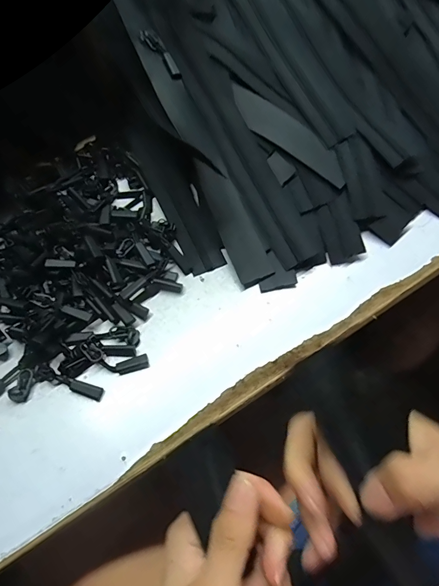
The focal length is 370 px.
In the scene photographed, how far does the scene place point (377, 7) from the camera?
350 mm

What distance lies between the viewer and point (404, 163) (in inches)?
12.72

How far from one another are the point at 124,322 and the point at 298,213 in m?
0.169

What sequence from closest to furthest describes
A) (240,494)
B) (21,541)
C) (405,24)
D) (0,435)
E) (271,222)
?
(240,494), (21,541), (0,435), (271,222), (405,24)

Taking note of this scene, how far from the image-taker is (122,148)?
1.187 ft

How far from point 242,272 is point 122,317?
0.335 ft

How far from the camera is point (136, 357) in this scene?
281mm

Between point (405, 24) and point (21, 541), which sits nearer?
point (21, 541)

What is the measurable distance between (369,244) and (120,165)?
0.792 feet

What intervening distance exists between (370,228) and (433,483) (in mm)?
209

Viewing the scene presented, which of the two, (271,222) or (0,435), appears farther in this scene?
(271,222)

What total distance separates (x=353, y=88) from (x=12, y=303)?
34.7 centimetres

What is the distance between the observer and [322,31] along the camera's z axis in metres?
0.339

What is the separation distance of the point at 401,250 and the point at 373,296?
2.05 inches

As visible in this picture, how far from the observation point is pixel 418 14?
37.4 cm

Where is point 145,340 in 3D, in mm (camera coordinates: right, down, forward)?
(-57, 37, 288)

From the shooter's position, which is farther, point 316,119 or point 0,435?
point 316,119

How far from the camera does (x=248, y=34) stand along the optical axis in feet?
1.099

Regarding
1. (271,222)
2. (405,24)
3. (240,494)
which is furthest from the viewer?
(405,24)

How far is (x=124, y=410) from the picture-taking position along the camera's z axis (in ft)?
0.866

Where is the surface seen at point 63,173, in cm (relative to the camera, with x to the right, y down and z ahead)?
(-14.7, -11.4, 35.3)

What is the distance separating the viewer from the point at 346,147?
0.322m

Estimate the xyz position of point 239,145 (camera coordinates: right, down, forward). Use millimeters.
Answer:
(17, -130, 328)
